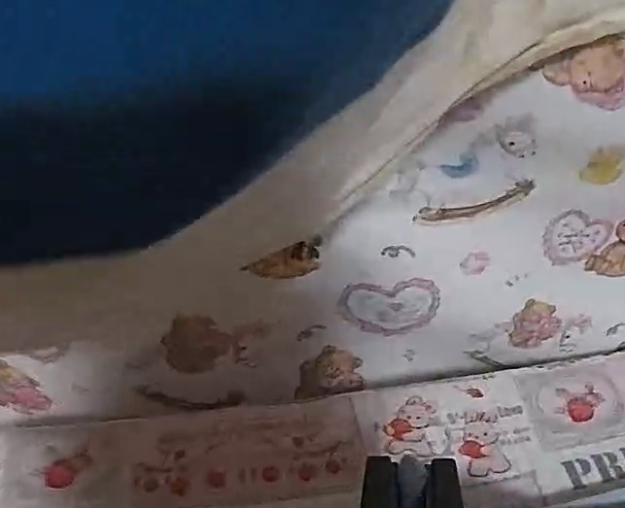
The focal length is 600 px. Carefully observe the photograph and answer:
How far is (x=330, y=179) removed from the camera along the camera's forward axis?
9.9 centimetres

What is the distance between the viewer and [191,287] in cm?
18.9

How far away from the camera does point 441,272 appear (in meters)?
0.200

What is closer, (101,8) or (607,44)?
(101,8)

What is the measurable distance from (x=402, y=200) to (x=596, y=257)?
84 mm

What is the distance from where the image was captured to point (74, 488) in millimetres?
160

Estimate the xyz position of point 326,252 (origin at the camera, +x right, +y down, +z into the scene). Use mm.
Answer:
(4, -1, 191)

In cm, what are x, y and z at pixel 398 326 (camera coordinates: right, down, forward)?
(3.1, 2.6, 21.2)

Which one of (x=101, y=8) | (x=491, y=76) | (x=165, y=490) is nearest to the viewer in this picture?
(x=101, y=8)

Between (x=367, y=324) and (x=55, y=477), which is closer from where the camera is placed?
(x=55, y=477)

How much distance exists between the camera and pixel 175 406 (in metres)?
0.208

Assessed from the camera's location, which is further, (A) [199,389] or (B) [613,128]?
(A) [199,389]

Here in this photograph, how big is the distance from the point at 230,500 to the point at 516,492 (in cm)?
8.6

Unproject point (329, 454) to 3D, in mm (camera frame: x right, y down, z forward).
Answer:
(4, 60, 174)

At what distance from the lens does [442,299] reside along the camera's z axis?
0.208 m

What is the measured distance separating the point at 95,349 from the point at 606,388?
0.599 ft

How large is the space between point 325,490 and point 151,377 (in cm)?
7.5

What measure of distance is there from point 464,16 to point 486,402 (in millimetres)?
130

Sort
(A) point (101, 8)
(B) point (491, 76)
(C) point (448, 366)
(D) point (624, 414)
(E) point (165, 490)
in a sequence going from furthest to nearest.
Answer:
1. (C) point (448, 366)
2. (D) point (624, 414)
3. (E) point (165, 490)
4. (B) point (491, 76)
5. (A) point (101, 8)

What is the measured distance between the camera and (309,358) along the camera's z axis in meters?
0.216

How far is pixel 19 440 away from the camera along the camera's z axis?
0.172m

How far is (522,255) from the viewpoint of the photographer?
0.660ft

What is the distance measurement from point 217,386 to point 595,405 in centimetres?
13.6
